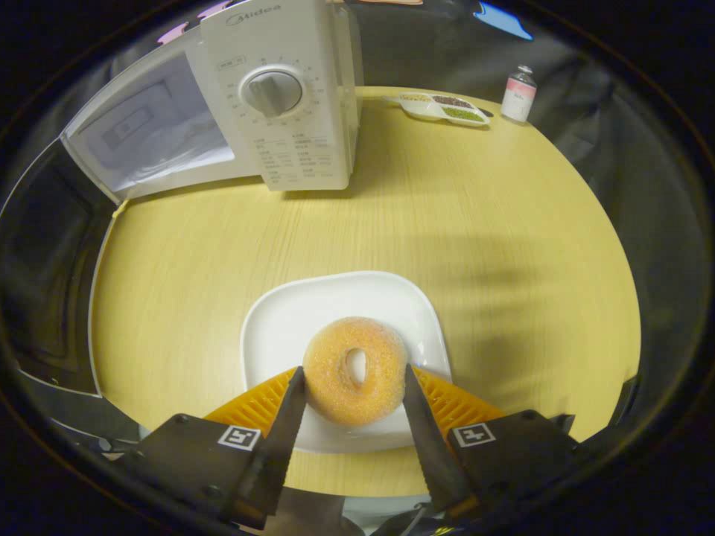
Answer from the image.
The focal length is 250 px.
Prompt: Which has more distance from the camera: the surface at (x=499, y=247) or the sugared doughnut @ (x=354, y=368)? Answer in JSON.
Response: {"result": "surface at (x=499, y=247)"}

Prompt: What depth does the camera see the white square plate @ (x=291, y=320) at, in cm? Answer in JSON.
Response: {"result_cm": 16.7}

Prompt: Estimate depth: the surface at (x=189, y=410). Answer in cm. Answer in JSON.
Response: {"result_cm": 13.3}

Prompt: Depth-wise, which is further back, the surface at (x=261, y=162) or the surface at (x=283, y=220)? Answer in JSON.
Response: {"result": "surface at (x=283, y=220)"}

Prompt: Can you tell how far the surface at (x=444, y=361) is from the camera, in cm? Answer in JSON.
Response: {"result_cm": 13.9}

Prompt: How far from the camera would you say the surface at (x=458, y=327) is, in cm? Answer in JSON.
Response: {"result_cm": 15.6}

